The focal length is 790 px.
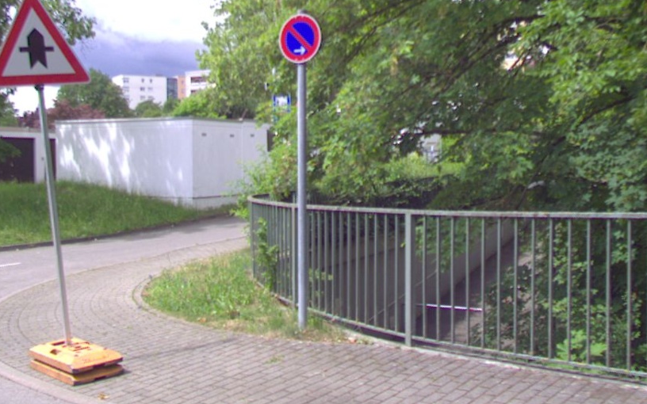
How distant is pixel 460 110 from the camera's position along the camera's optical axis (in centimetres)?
1059

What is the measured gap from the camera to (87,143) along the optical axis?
2702 cm

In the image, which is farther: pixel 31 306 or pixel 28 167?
pixel 28 167

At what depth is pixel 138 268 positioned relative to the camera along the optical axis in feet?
41.4

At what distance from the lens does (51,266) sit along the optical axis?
1423 cm

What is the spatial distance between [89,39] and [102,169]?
6.93 metres

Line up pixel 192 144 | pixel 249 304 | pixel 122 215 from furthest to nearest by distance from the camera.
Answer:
pixel 192 144 > pixel 122 215 > pixel 249 304

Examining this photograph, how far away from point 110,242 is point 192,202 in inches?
241

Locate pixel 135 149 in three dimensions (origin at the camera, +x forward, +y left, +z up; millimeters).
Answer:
(26055, 6202, 1706)

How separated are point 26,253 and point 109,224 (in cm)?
452

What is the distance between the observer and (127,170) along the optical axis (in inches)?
1034

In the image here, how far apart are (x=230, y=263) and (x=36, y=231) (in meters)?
10.3

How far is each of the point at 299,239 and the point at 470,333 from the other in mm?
11447

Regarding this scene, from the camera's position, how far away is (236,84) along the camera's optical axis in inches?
1411

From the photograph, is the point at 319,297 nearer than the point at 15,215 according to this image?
Yes

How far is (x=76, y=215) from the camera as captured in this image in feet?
71.8

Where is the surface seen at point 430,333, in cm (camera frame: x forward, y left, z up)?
(1875, -254, -302)

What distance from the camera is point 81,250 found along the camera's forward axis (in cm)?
1735

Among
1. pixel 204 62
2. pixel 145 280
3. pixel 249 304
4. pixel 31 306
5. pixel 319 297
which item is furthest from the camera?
pixel 204 62

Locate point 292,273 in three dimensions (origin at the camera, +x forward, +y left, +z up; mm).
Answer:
(8585, 337, -755)

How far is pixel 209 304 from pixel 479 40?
442cm

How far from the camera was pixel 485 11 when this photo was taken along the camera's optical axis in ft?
29.4
